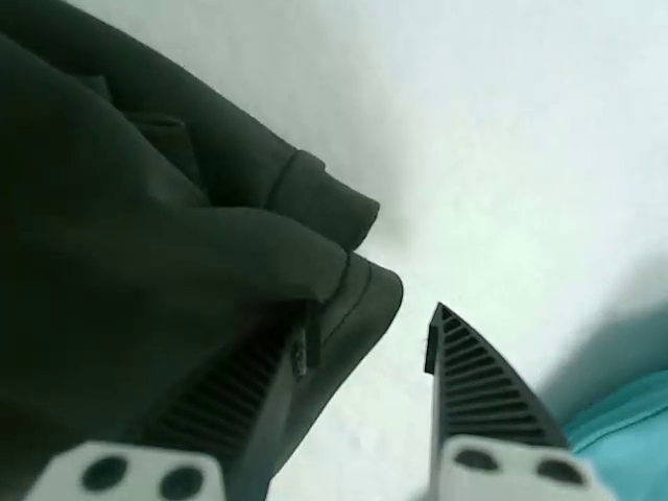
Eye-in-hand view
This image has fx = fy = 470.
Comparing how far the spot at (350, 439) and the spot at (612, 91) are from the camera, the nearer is the spot at (612, 91).
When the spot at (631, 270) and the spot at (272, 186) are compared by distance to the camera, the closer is the spot at (272, 186).
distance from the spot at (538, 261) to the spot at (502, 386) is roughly 0.06 metres
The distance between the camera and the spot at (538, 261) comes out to 0.15 metres.
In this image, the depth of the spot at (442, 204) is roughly 0.14 metres.
